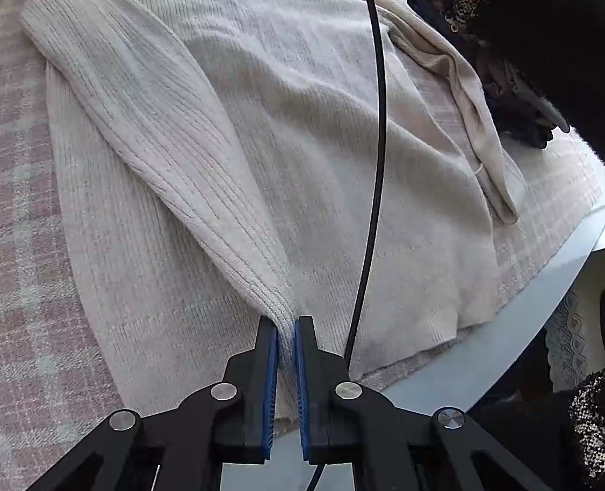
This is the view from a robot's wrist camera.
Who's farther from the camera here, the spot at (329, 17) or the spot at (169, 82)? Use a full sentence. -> Of the spot at (329, 17) and the spot at (169, 82), the camera is farther from the spot at (329, 17).
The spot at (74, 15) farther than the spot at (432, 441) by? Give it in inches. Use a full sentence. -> The range offset of the spot at (74, 15) beyond the spot at (432, 441) is 3.9 inches.
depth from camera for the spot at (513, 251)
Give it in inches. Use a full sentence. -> The photo places the spot at (513, 251) at a depth of 12.4 inches.
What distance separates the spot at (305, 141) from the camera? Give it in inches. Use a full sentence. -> The distance between the lens and the spot at (305, 141) is 8.9 inches.
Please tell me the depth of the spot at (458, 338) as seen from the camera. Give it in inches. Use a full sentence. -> The spot at (458, 338) appears at a camera distance of 9.7 inches.
